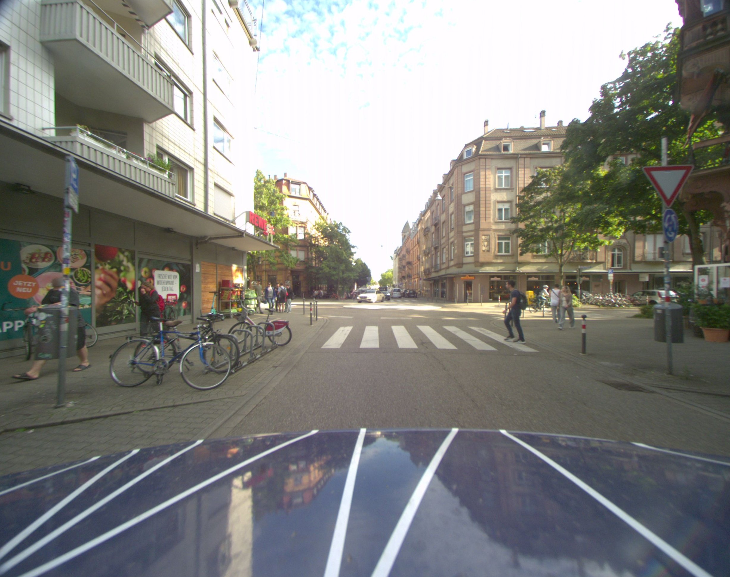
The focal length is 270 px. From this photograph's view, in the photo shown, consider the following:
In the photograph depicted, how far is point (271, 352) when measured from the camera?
7068 mm

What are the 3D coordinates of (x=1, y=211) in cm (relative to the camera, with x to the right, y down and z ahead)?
(-690, -145, 516)

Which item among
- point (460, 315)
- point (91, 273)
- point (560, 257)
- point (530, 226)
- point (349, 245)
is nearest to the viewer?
point (91, 273)

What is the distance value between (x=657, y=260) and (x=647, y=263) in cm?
78

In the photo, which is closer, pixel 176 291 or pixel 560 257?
pixel 176 291

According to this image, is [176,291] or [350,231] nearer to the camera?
[176,291]

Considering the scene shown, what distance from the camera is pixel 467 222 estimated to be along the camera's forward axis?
2996 cm

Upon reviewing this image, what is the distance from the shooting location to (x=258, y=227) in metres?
11.9

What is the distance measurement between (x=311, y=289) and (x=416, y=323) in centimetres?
3360

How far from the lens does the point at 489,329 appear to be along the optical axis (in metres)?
10.6

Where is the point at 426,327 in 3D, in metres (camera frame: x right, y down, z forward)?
(2.48, 1.58, 10.87)

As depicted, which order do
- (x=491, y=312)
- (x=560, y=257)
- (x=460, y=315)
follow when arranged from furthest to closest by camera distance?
(x=560, y=257) → (x=491, y=312) → (x=460, y=315)

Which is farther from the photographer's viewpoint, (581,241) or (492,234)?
(492,234)

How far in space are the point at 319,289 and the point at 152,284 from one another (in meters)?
39.6

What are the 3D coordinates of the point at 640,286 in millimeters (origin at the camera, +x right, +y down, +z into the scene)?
(28020, -184, 27714)

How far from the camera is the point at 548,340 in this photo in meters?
8.41

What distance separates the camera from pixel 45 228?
586 cm

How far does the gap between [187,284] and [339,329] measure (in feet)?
19.6

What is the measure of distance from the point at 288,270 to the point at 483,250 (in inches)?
1073

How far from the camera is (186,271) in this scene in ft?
33.1

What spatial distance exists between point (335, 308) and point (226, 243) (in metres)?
10.7

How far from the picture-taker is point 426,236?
49.6 m

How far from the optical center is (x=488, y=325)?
38.2 ft
